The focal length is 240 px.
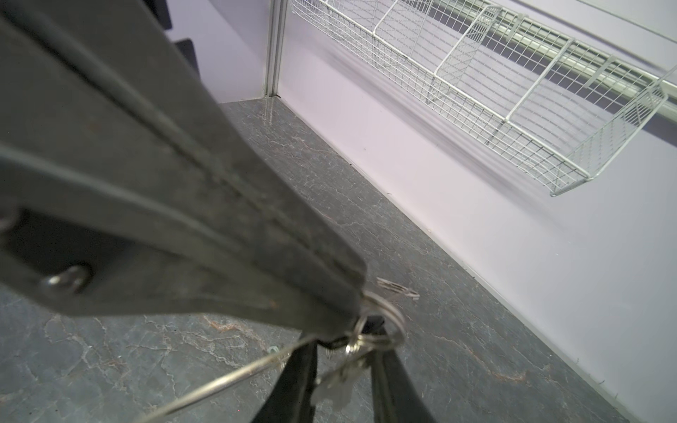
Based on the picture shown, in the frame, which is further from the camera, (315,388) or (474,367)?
(474,367)

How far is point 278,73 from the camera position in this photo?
0.77 m

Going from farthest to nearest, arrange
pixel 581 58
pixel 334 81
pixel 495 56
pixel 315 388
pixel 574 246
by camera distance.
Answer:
pixel 334 81
pixel 574 246
pixel 495 56
pixel 581 58
pixel 315 388

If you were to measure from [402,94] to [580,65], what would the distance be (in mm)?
291

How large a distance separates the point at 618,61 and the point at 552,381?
48.7cm

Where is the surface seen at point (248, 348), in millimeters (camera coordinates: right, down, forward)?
(-126, 182, 317)

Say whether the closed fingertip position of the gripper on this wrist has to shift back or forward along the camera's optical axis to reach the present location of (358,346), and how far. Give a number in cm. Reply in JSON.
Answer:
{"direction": "back", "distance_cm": 1.7}

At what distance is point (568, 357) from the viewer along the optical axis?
472 mm

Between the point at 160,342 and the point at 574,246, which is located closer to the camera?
the point at 160,342

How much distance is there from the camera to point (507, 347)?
0.44 meters

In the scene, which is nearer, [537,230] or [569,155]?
[569,155]

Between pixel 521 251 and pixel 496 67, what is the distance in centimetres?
33.7

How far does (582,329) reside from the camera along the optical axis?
462 mm

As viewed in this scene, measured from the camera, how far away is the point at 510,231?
0.49 m

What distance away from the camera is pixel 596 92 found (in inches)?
12.80

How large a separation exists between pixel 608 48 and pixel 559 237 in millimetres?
286

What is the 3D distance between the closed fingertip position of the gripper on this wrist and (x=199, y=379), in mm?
293

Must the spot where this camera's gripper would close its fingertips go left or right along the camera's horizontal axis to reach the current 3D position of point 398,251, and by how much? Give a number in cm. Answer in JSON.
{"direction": "right", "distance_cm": 12.3}

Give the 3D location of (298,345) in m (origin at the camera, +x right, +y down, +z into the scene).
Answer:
(-0.015, 0.045, 0.080)

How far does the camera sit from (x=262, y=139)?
0.61 metres

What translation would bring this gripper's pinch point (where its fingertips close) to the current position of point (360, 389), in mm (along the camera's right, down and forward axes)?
(27, 190, 234)

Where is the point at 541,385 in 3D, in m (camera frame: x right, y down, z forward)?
(0.348, 0.299, 0.415)

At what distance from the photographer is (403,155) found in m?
0.59

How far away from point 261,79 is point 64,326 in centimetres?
72.0

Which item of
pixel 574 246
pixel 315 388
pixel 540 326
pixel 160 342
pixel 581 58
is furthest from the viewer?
pixel 540 326

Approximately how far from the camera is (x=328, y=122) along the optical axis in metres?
0.71

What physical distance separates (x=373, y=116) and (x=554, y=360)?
0.61 metres
